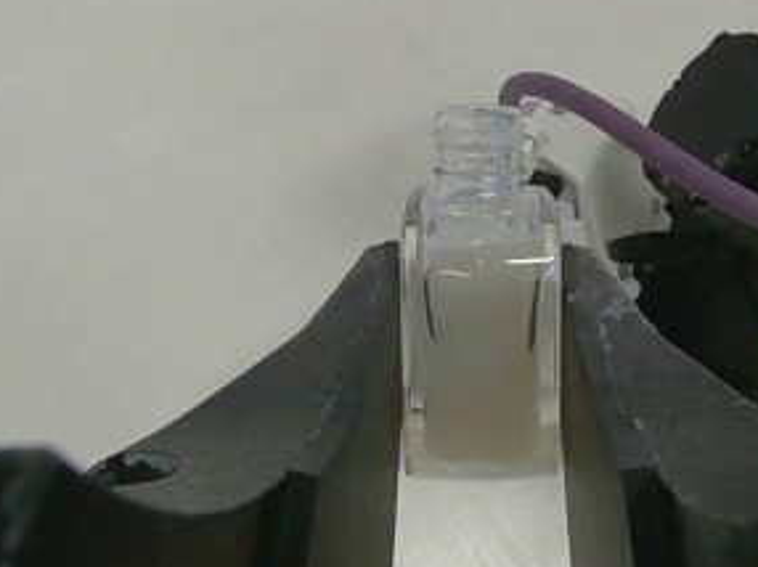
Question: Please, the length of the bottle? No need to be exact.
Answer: About 2 inches.

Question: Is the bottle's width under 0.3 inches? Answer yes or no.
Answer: no

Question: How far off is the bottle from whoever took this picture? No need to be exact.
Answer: I'd say 5 inches.

